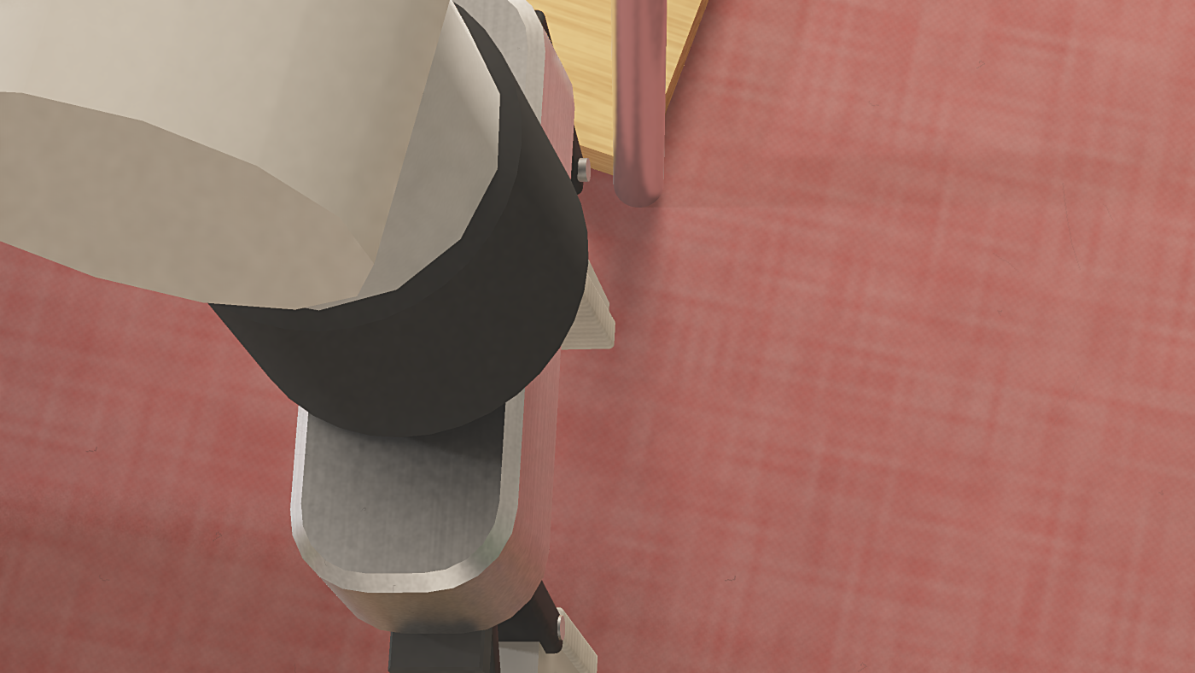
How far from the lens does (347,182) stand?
54.2cm

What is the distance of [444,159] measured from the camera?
0.607 metres

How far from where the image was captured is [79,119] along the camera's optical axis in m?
0.530

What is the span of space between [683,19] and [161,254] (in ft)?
2.157

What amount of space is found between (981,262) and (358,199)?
683 mm

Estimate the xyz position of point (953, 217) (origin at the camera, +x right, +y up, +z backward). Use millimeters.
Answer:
(105, 35, -1218)

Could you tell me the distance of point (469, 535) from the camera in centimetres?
67.0

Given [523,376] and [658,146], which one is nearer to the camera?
[523,376]

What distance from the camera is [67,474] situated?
119.5 centimetres

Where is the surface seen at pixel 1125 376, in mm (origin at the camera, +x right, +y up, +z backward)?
(154, -12, -1202)

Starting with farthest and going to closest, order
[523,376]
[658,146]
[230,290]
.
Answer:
1. [658,146]
2. [523,376]
3. [230,290]

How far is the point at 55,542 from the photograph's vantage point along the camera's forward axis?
118.9 cm

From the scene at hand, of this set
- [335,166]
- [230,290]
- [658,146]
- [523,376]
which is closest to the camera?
[335,166]

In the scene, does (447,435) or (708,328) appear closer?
(447,435)

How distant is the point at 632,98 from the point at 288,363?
0.499m

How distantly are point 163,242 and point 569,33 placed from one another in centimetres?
65.8

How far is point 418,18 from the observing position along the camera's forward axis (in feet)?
1.827

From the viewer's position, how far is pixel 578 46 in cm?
121.9

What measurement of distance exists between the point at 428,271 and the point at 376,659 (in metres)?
0.563

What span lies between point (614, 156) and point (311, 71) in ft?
2.157

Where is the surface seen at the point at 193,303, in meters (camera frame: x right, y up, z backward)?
(-0.118, 0.010, -1.212)

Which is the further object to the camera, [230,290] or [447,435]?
[447,435]

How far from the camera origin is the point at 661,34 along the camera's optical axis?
3.620 ft
